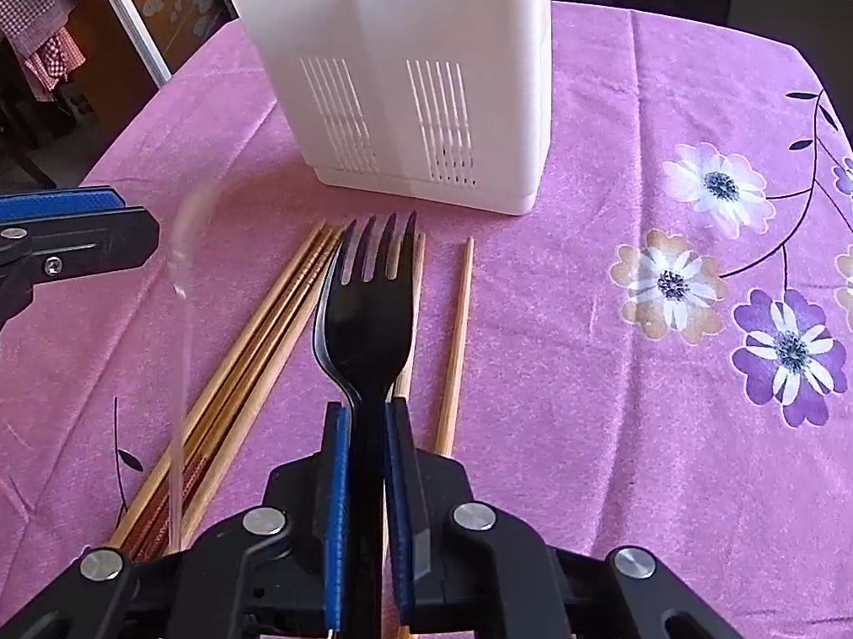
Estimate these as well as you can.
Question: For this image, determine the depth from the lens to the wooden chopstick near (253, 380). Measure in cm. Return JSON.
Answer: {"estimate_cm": 25}

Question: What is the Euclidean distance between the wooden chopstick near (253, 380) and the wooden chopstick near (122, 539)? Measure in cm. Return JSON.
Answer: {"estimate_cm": 10}

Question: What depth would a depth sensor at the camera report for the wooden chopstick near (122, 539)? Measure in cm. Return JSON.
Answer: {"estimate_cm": 21}

